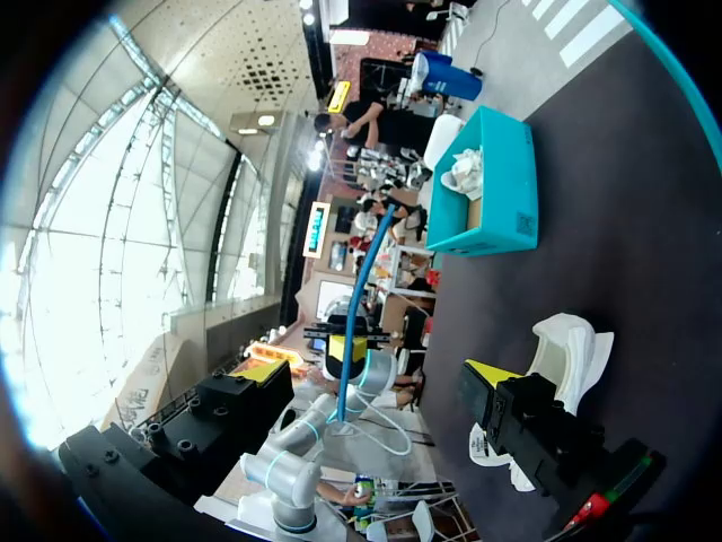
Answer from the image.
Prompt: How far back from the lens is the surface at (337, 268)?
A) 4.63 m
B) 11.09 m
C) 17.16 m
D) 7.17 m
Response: D

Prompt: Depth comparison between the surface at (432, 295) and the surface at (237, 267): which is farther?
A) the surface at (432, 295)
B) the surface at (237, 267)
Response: B

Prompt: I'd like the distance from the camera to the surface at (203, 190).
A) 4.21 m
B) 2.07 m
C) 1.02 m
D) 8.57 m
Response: A

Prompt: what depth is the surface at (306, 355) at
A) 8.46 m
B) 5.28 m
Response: B

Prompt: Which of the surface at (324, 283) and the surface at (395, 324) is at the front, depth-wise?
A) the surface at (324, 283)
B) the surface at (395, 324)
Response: B

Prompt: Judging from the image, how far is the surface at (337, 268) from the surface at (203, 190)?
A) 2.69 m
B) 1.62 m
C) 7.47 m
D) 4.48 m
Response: D

